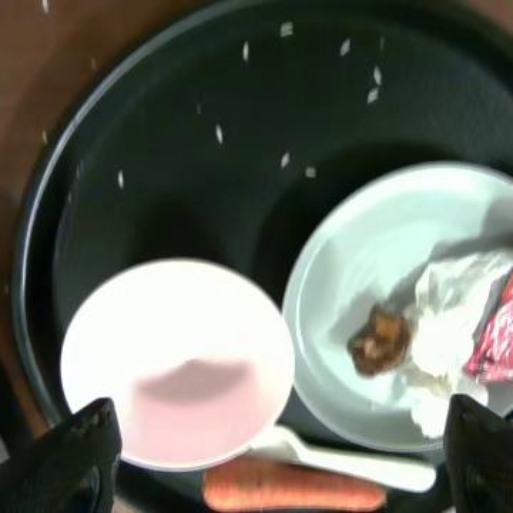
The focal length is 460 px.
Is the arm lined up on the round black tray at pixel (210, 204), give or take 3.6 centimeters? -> No.
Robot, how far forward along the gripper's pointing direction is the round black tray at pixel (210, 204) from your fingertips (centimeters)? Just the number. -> 18.5
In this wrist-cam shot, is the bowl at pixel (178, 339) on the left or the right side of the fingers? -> left
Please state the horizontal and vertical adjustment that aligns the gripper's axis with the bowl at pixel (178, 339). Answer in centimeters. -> left 6.3, down 9.2
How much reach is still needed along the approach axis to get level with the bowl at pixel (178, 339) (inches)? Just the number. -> 6.0
